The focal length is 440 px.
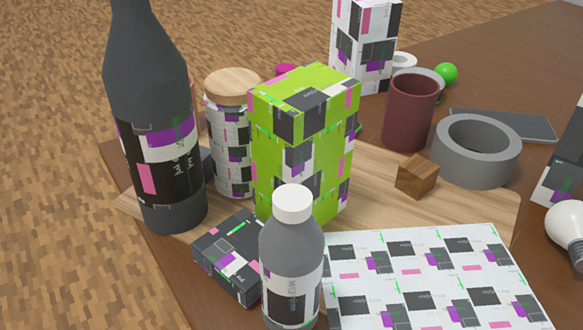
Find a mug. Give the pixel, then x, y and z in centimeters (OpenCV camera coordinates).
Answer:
(409, 112), at (15.5, -6.9, 57.5)

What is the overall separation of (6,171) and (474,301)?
1817mm

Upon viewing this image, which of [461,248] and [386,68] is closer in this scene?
[461,248]

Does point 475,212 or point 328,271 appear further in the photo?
point 475,212

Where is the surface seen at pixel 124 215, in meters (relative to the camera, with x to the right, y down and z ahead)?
(-0.584, 0.177, 1.529)

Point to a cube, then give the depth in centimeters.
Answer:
(416, 177), 52.1 centimeters

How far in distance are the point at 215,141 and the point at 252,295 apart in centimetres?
17.2

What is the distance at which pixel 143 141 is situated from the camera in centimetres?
40.8

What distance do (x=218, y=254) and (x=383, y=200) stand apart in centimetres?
21.7

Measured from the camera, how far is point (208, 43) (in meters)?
2.63

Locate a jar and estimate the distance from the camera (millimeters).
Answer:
(229, 129), 464 millimeters

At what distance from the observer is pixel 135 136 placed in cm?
40.5

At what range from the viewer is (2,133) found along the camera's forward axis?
1.90 metres

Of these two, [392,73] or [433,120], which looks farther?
[392,73]

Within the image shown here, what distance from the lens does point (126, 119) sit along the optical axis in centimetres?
39.6

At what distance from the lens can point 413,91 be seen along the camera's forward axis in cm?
62.2

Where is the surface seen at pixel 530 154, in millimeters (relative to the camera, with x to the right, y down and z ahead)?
(338, -15, 618)

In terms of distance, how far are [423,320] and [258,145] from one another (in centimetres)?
23.0

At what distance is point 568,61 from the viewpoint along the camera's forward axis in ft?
2.78

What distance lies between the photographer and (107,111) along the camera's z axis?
2.04m
